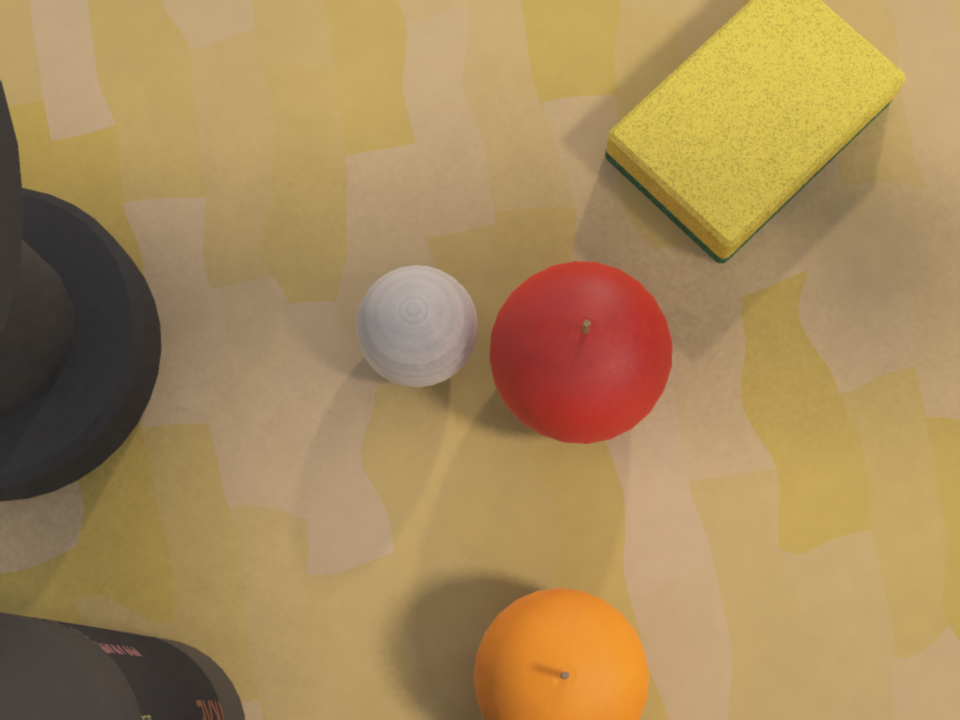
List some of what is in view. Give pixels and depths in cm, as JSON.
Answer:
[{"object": "sponge", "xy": [752, 119], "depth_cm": 54.5}]

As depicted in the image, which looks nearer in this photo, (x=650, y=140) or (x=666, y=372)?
(x=666, y=372)

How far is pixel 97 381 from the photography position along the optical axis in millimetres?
512

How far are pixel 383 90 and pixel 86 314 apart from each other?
15.9cm

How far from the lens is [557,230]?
0.561m

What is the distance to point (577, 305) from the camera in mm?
487

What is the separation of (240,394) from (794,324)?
0.228 m

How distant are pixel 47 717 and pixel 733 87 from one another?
36.6cm

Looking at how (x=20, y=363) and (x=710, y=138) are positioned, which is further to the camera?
(x=710, y=138)

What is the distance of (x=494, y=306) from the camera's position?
55.3 cm

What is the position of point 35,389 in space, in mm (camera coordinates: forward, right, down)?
(503, -166, 11)

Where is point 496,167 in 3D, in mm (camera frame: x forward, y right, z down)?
(568, 7, -81)

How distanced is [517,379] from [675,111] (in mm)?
138

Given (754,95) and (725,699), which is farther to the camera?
(754,95)

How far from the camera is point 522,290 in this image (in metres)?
0.502

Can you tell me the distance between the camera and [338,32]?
23.01 inches

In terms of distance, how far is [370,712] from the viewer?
1.690 ft

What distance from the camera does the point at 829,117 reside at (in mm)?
545
